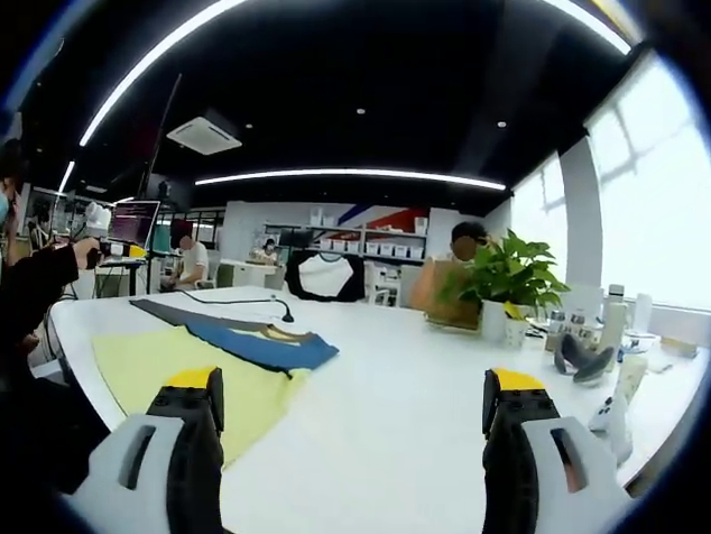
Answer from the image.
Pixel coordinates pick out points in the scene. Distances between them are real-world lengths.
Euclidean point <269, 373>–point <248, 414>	12 cm
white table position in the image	<424, 412>
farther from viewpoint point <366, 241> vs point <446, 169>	Point <366, 241>
